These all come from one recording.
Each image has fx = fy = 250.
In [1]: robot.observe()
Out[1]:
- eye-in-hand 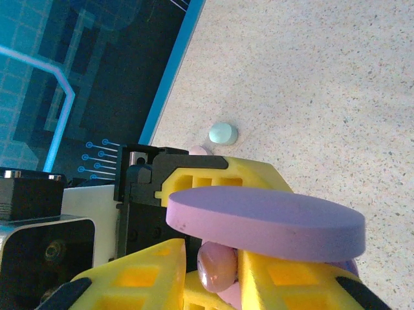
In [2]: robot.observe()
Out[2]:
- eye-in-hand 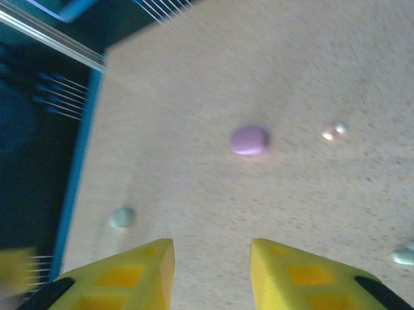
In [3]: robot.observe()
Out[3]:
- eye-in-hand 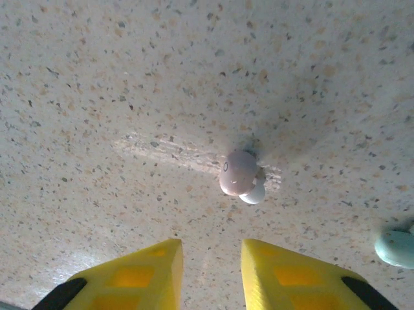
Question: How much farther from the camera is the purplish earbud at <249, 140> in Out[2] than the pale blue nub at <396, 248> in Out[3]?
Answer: 0.270m

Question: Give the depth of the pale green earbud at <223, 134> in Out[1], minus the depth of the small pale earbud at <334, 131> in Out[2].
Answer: 0.152m

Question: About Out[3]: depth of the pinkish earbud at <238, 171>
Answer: approximately 0.114m

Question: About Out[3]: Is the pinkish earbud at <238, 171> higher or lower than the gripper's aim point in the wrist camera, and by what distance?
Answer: up by 0.016m

